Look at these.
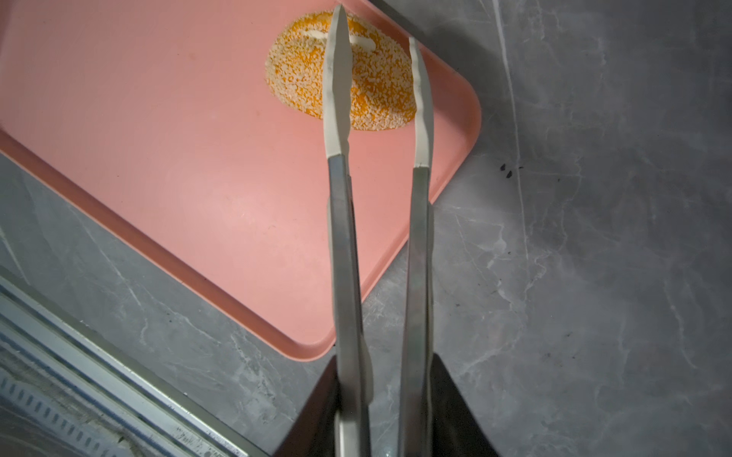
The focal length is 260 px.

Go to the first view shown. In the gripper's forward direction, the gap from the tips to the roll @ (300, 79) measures 12.8 centimetres.
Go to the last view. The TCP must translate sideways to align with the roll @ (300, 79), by 5.1 centimetres left.
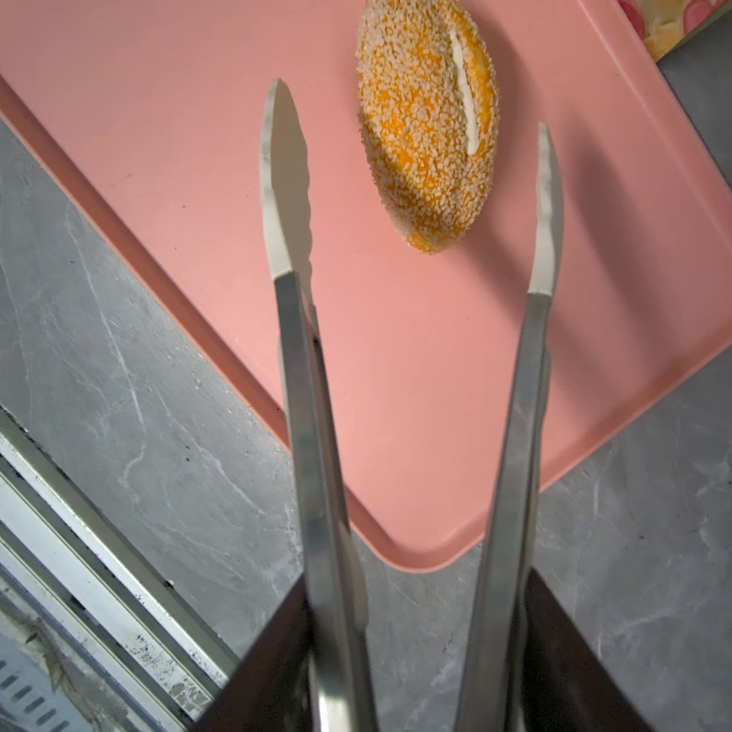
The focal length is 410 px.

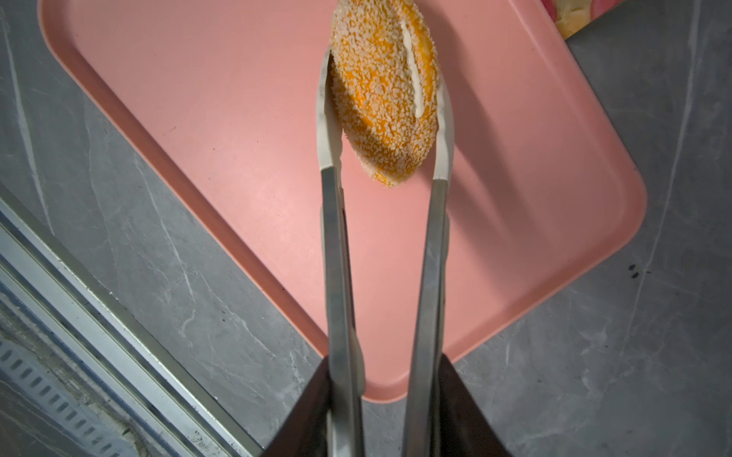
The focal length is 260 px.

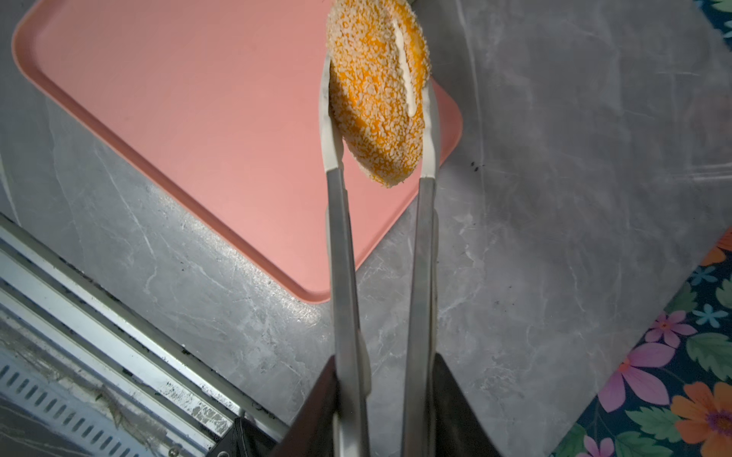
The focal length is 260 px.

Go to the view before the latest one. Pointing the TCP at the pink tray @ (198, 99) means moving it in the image up.
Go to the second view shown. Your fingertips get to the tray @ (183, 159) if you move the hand 12.3 centimetres left, 7.6 centimetres up and 18.2 centimetres forward.
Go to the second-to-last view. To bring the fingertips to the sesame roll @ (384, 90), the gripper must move 0.2 centimetres right, 8.4 centimetres up and 6.6 centimetres forward.
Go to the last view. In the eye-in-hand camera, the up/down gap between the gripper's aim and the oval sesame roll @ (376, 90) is 8.5 centimetres up.
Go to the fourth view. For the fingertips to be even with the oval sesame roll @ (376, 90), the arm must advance 6.9 centimetres.
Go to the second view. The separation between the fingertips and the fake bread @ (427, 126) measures 15.6 centimetres.
